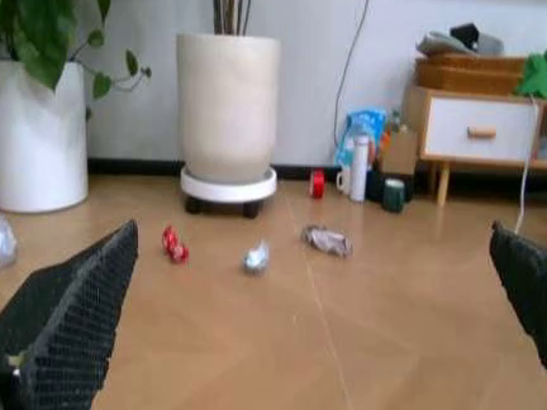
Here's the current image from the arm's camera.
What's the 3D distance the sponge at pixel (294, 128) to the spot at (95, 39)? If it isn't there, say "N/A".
N/A
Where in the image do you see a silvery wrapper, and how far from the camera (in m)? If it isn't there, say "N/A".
(326, 241), 1.36 metres
